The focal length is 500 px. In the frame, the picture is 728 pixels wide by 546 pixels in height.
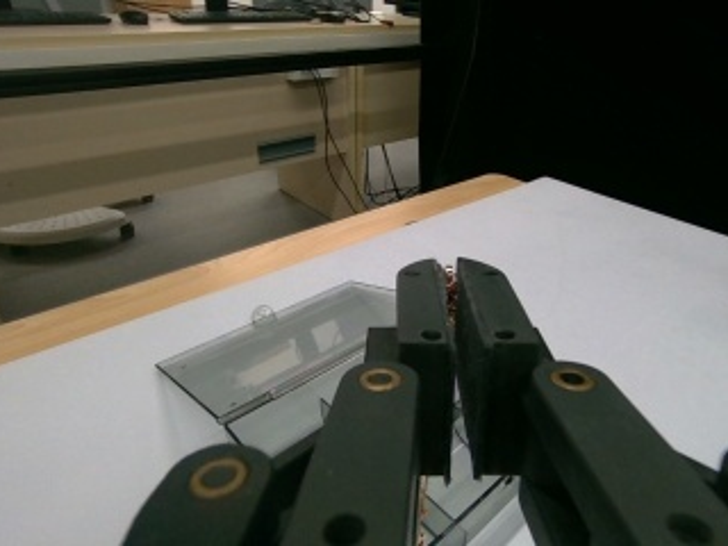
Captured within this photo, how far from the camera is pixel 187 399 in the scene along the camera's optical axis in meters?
0.35

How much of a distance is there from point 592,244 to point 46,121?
3.986ft

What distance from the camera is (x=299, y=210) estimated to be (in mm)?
2119

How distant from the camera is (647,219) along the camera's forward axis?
602 millimetres

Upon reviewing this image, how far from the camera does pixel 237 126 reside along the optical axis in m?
1.46

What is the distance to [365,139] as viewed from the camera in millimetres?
1759

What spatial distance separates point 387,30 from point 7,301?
1.41 meters

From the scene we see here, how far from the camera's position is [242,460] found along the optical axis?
0.06 meters

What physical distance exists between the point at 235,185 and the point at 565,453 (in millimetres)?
2418

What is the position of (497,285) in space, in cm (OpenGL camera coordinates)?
(2.6, -0.2, -9.6)

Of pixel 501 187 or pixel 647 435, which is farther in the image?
pixel 501 187

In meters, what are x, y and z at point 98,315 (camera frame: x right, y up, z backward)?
(-0.237, -0.038, -0.458)

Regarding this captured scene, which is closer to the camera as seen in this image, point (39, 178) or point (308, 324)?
point (308, 324)

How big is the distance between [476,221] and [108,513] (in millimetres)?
462

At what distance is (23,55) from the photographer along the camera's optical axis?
105.4cm

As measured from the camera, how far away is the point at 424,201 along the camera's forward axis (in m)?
0.69

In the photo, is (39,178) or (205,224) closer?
(39,178)

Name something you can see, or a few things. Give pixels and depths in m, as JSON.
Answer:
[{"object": "open box", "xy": [290, 415], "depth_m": 0.307}]
